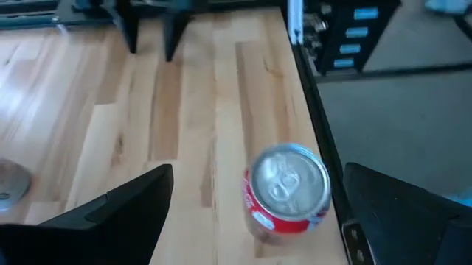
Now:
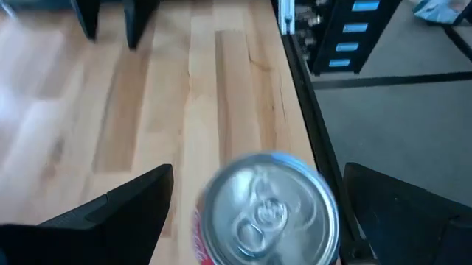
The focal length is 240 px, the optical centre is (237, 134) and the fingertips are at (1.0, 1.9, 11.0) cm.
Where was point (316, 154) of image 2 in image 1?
[321, 145]
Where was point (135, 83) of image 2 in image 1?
[173, 88]
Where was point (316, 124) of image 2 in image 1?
[321, 122]
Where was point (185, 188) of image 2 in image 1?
[220, 171]
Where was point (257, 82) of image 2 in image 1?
[272, 87]
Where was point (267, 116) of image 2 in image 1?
[281, 115]
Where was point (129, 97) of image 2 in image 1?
[169, 100]
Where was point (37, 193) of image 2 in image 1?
[108, 176]
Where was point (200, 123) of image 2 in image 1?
[229, 121]
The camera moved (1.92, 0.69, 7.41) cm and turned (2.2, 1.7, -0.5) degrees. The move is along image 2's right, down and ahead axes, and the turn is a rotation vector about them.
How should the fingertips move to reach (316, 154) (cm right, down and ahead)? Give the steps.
In image 1: (321, 145)
Lens distortion: small
Without the rotation = (321, 145) rotated by (-2.2, -1.7, 0.5) degrees = (313, 155)
Shift in x = 313 - 316 = -3 px, too small to triangulate
Depth ≈ 24.8 cm
Right of the camera = (x - centre x) × depth / focal length = (316 - 237) × 24.8 / 240 = 8.2 cm
Down from the camera = (y - centre y) × depth / focal length = (154 - 134) × 24.8 / 240 = 2.1 cm
Offset = (right, down, depth) - fingertips = (8.2, 2.1, 24.8) - (1.0, 1.9, 11.0) = (7.2, 0.2, 13.8) cm
Between the fingers? no
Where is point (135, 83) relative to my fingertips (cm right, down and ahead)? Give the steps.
In image 1: (173, 88)
Lens distortion: small
Without the rotation = (173, 88) rotated by (-2.2, -1.7, 0.5) degrees = (166, 97)
Shift in x = 166 - 135 = 31 px
Pixels from centre = 166 - 237 = -71 px
Depth = (focal length × move right - pixels from centre × move ahead) / shift = (240 × 1.92 - (-71) × 7.41) / 31 = (460.8 - (-526.11)) / 31 = 986.91 / 31 = 31.8 cm
Right of the camera ≈ -13.7 cm
Down from the camera ≈ -6.8 cm
Offset = (right, down, depth) - fingertips = (-13.7, -6.8, 31.8) - (1.0, 1.9, 11.0) = (-14.7, -8.7, 20.8) cm
Between the fingers? no
